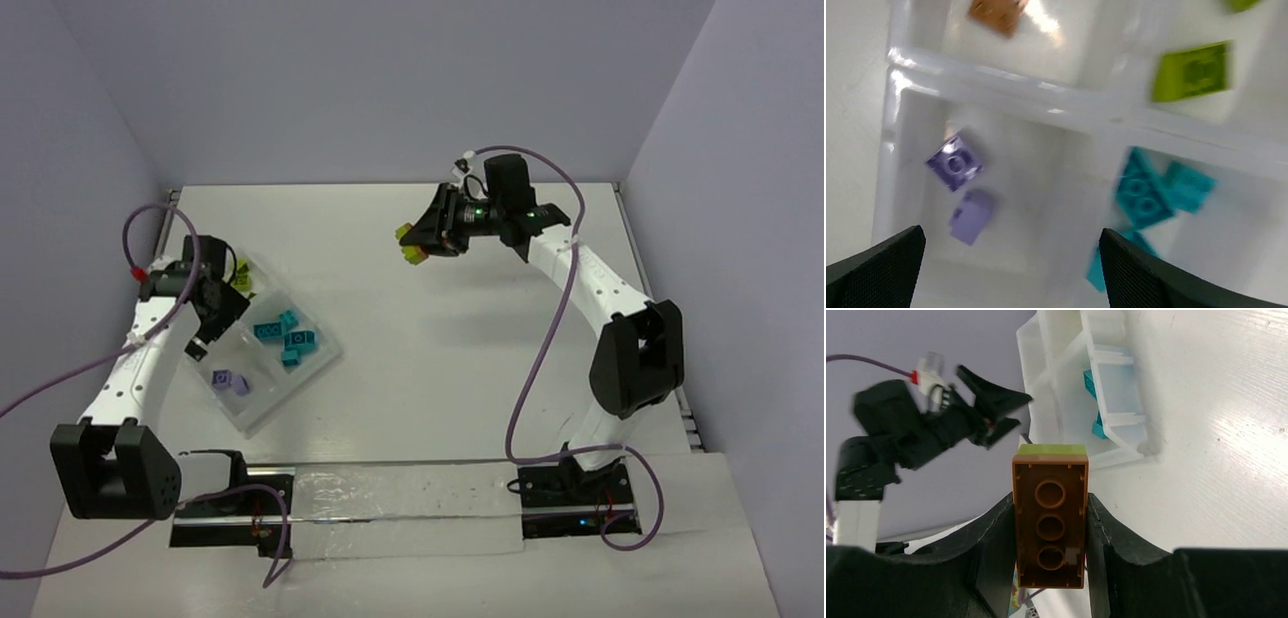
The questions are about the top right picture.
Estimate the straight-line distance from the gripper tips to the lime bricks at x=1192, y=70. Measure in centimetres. Around 17.4 cm.
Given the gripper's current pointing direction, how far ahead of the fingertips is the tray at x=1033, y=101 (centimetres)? Around 6.8 cm.
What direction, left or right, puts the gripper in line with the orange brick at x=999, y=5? Left.
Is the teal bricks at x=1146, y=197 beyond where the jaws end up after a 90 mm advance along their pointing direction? No.
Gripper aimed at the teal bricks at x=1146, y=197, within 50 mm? No.
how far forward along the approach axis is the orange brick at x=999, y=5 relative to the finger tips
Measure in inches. Around 5.9 in.
